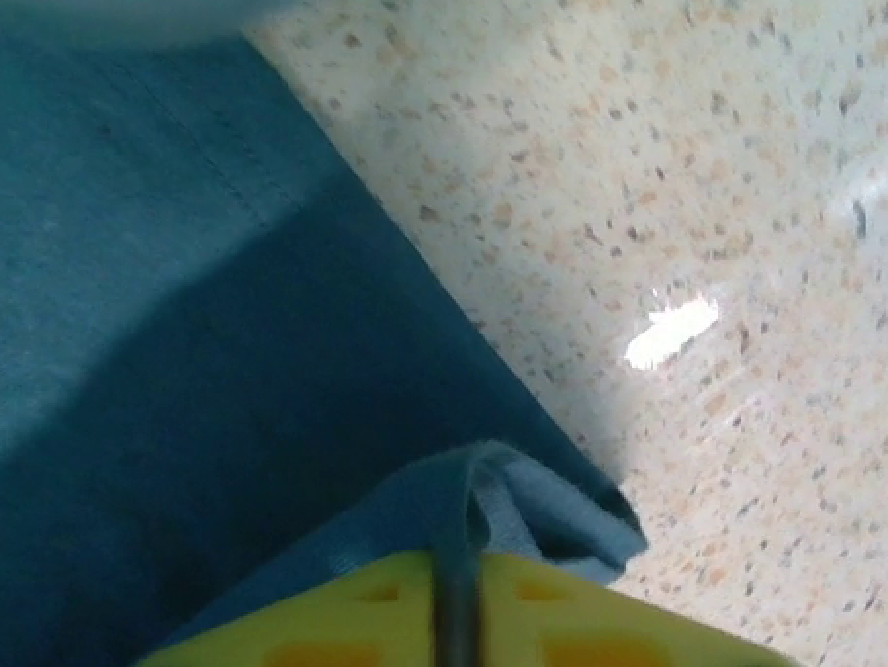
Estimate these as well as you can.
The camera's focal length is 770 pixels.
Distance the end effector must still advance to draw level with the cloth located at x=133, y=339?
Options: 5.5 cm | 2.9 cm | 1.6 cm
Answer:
5.5 cm
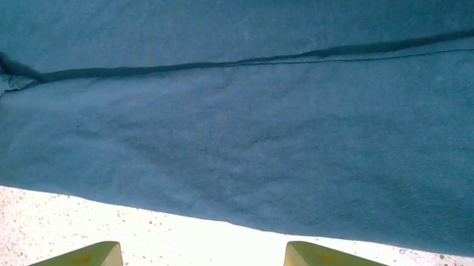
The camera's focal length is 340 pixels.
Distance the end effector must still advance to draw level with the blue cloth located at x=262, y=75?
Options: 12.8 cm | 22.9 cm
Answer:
12.8 cm
